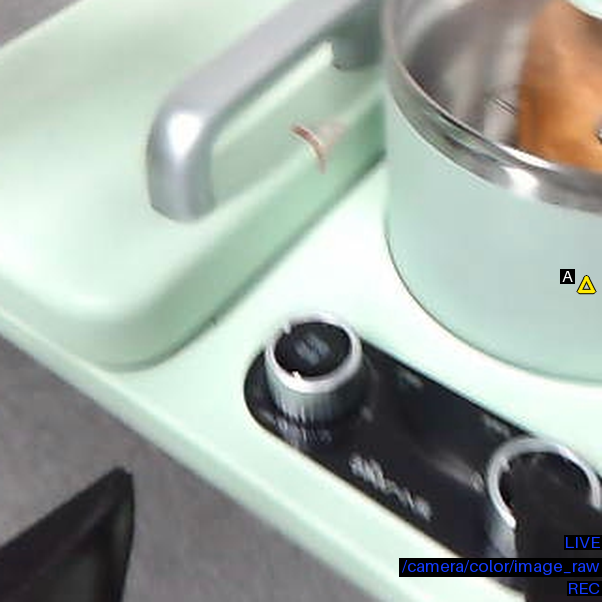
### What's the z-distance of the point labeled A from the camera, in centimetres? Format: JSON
{"result_cm": 25.8}

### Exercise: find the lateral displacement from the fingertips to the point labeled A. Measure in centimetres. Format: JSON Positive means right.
{"right_cm": 8.1}

